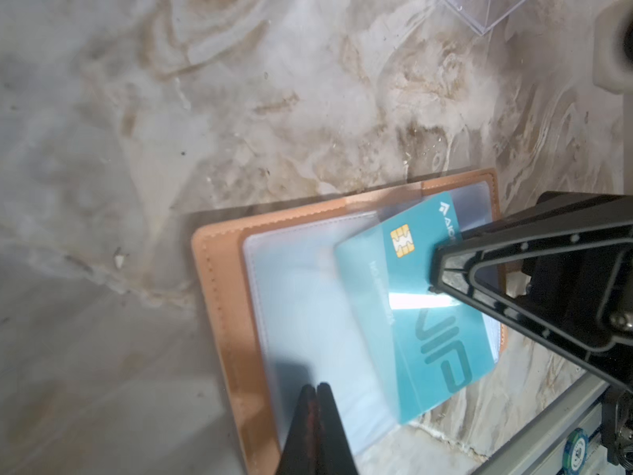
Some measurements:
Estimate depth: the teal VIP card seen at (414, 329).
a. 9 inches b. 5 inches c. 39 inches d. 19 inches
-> b
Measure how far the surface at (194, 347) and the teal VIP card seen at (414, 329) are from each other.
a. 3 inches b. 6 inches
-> a
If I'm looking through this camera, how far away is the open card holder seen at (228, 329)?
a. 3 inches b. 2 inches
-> a
